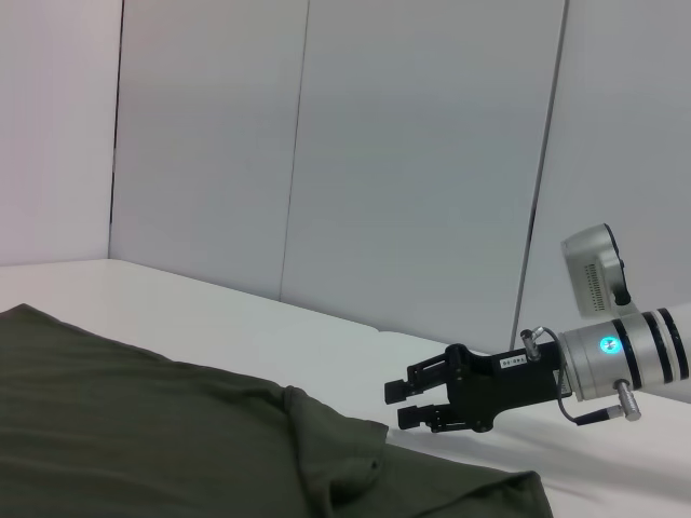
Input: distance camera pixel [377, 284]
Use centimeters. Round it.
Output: Close to 96 cm.
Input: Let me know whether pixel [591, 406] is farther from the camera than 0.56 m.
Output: yes
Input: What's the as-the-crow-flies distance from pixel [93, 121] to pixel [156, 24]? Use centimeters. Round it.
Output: roughly 20 cm
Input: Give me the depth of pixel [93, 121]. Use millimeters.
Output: 1138 mm, roughly.
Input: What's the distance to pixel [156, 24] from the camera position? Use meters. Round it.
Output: The camera is 1.12 m from pixel [156, 24].
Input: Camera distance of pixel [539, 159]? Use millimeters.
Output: Somewhere near 829 mm.
